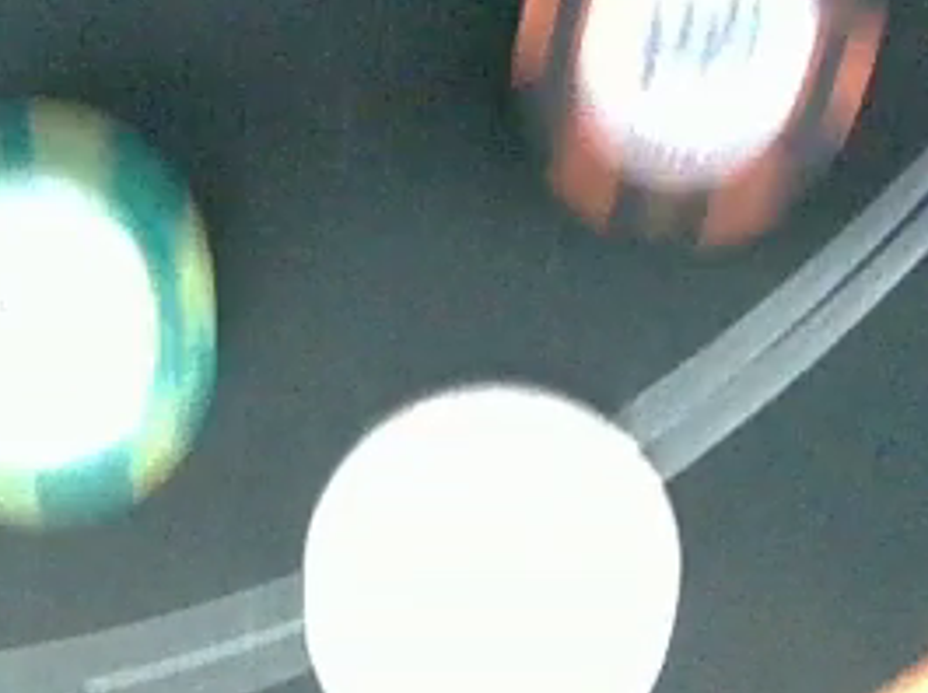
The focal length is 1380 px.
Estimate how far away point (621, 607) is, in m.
0.175
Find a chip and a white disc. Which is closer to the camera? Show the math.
Chip: at (702, 19), depth ~ 15.4 cm
White disc: at (492, 561), depth ~ 17.4 cm
Comparison: 15.4 < 17.4
Answer: chip
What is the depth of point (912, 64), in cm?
16.8
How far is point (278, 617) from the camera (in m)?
0.180
